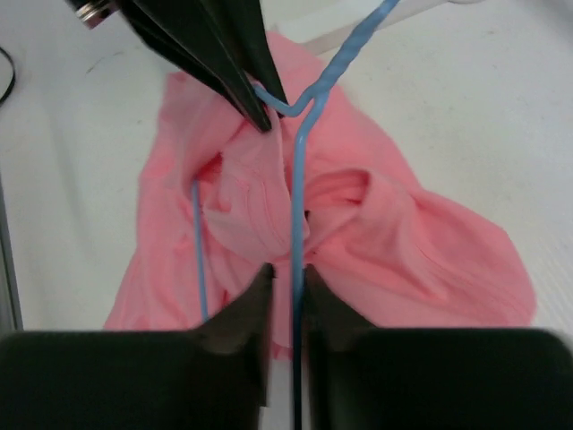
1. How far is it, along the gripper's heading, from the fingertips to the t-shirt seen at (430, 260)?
44 mm
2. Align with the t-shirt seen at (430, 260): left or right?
Right
